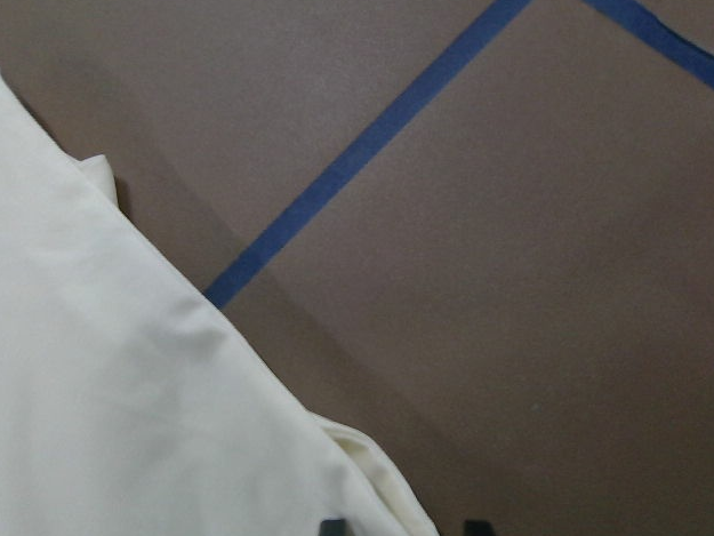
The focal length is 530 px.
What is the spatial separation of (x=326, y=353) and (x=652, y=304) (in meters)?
0.103

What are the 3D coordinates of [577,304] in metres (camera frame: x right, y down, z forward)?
(0.068, 0.011, 0.164)

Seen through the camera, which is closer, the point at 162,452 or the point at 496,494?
the point at 496,494

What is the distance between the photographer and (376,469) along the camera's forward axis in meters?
0.166

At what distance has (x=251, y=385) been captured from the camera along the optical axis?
0.584 ft

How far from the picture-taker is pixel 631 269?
0.531 feet

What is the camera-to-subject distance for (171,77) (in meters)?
0.221

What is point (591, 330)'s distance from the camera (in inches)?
6.35

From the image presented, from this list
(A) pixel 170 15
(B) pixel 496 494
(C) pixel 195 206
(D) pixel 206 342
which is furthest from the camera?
(A) pixel 170 15

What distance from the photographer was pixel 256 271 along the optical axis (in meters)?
0.193

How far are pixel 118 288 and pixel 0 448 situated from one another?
2.89 inches

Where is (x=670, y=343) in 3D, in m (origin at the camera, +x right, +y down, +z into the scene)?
(0.092, 0.022, 0.155)

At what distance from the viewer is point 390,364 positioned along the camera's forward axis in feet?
0.572

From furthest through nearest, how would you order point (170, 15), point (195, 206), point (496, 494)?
point (170, 15)
point (195, 206)
point (496, 494)

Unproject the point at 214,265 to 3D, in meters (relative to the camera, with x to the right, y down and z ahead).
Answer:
(-0.053, -0.001, 0.198)

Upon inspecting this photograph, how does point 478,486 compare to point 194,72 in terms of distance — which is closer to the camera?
point 478,486

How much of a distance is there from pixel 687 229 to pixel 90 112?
9.15 inches

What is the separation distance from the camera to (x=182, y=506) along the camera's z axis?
0.177 m

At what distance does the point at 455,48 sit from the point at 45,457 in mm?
206

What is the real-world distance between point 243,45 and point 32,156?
9.7cm

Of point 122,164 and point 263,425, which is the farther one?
point 122,164

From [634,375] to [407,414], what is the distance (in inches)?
2.72

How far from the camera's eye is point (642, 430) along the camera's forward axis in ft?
0.500
